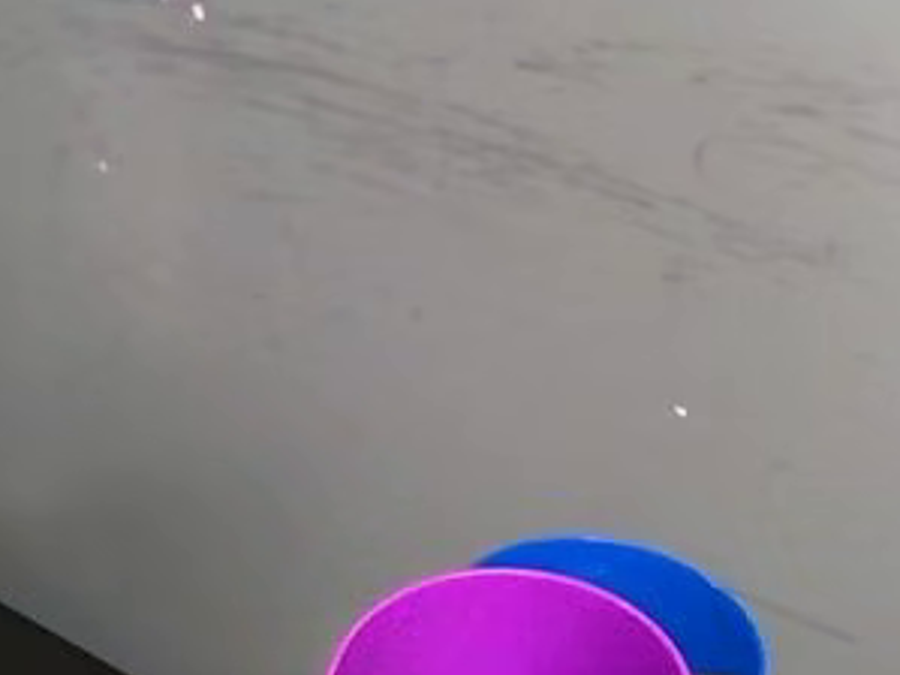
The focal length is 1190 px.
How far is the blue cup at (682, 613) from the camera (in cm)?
24.6
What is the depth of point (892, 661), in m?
0.574
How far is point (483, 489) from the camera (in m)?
0.681
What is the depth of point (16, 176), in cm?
81.8
